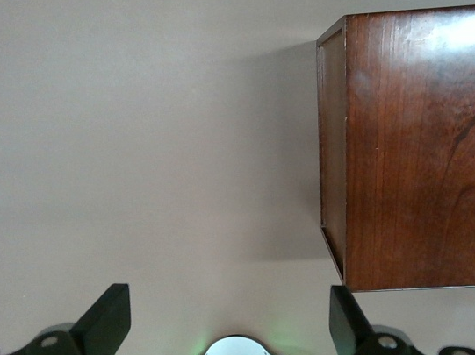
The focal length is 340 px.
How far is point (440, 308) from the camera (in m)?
0.69
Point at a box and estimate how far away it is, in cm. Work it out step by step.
Position in the image: (432, 145)
Edge pixels: (422, 10), (429, 286)
Apparent size = sqrt((429 - 422)^2 + (286 - 10)^2) = 276 px
Real size ≈ 33.7 cm
Distance from the camera = focal length * real size / apparent size = 340 * 33.7 / 276 = 41.5 cm
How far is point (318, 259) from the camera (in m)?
0.67
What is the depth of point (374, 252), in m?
0.44
